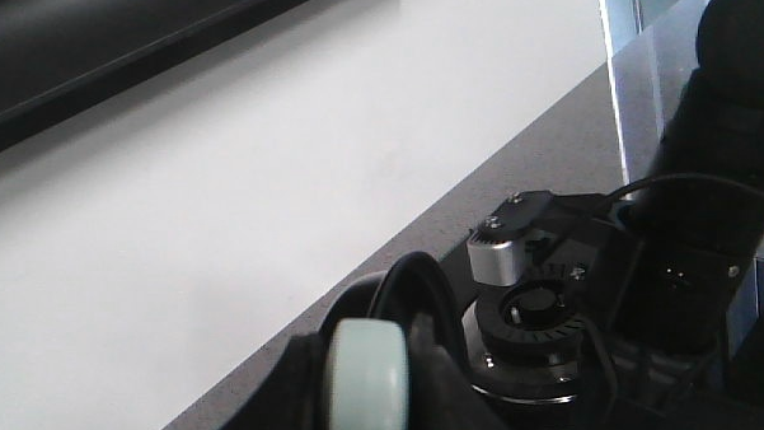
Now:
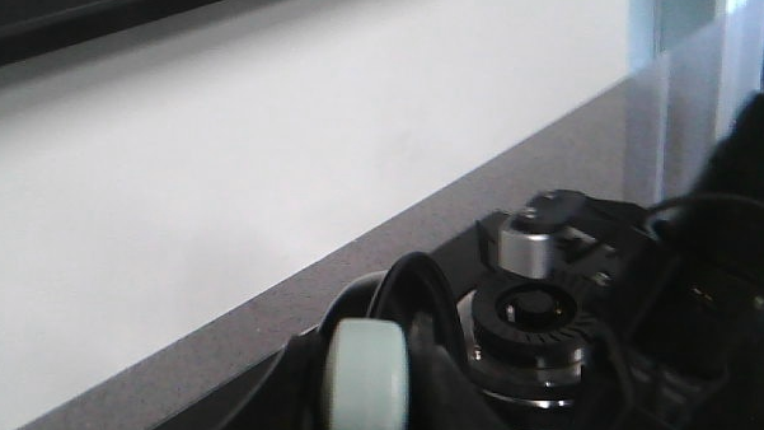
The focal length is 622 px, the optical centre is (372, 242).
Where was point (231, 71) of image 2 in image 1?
[203, 128]
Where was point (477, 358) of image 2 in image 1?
[489, 365]
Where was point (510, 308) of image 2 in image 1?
[514, 310]
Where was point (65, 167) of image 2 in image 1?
[55, 249]
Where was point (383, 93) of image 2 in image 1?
[358, 121]
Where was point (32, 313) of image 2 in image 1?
[47, 396]
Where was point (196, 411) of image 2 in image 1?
out of view
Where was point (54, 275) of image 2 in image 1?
[62, 355]
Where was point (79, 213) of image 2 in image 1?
[77, 290]
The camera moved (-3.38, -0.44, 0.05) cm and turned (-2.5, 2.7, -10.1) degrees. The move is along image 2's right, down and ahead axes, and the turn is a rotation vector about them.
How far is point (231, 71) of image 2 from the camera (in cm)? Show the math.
Same point in image 1: (203, 128)
Lens distortion: small
Without the rotation = (203, 128) rotated by (2.5, -2.7, 10.1) degrees = (195, 67)
Shift in x = 195 - 231 = -36 px
Pixels from centre = 195 - 372 = -177 px
Depth = (focal length * move right - pixels from centre * move ahead) / shift = (622 * (-3.38) - (-177) * 0.05) / (-36) = (-2102.36 - (-8.85)) / (-36) = -2093.51 / (-36) = 58.2 cm
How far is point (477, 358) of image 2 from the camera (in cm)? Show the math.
Same point in image 1: (489, 365)
Lens distortion: small
Without the rotation = (489, 365) rotated by (2.5, -2.7, 10.1) degrees = (438, 352)
Shift in x = 438 - 477 = -39 px
Pixels from centre = 438 - 372 = 66 px
Depth = (focal length * move right - pixels from centre * move ahead) / shift = (622 * (-3.38) - 66 * 0.05) / (-39) = (-2102.36 - 3.3) / (-39) = -2105.66 / (-39) = 54.0 cm
